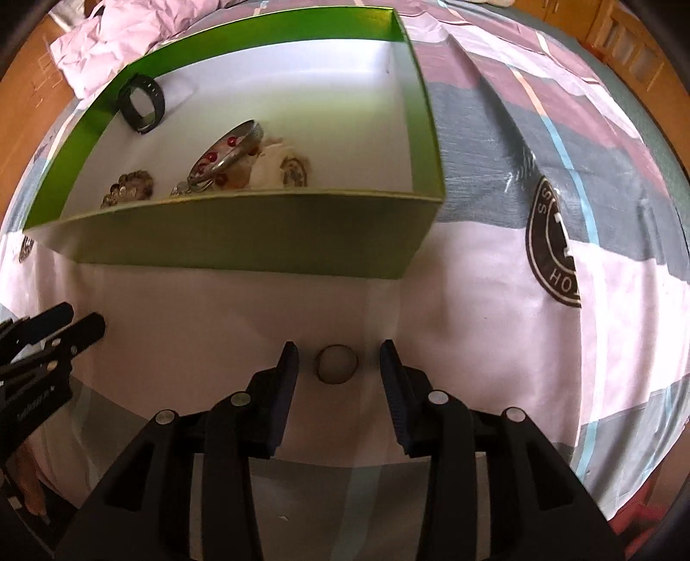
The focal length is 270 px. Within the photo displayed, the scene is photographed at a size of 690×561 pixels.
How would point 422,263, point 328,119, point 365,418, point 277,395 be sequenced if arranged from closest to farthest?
point 277,395 → point 365,418 → point 422,263 → point 328,119

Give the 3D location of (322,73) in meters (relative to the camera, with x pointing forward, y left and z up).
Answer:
(0.189, 0.016, 0.192)

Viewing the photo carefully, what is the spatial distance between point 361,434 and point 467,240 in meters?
0.118

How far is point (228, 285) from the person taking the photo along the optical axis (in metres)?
0.136

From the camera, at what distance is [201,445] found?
6.2 cm

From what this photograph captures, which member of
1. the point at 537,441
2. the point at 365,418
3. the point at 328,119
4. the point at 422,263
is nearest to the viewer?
the point at 537,441

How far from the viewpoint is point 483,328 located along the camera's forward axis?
125 mm

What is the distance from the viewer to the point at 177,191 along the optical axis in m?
0.143

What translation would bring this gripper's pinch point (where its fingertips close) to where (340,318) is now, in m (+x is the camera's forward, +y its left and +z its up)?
(0.001, 0.001, 0.019)

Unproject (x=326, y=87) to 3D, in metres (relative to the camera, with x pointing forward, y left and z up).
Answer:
(0.184, 0.012, 0.167)

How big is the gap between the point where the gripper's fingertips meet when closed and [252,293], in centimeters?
5.6

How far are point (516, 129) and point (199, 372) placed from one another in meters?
0.256

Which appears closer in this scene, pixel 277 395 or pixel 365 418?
pixel 277 395

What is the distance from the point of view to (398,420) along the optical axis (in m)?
0.078

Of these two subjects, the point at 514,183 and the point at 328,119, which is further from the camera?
the point at 328,119

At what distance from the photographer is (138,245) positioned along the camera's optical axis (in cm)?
10.7

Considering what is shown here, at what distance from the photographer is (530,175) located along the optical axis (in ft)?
0.429

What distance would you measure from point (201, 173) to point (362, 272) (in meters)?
0.112

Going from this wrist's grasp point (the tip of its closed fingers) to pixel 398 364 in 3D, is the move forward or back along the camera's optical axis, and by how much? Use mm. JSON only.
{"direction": "back", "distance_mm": 32}

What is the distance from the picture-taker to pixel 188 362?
125mm

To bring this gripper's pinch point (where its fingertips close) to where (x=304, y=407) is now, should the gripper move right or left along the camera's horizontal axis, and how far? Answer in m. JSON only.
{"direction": "left", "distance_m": 0.018}

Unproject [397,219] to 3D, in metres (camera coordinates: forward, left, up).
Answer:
(0.077, -0.017, 0.019)

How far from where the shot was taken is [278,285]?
135mm

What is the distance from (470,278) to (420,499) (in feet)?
0.406

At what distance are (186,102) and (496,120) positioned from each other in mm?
293

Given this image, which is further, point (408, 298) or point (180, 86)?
point (180, 86)

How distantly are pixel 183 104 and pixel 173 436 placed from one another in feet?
0.953
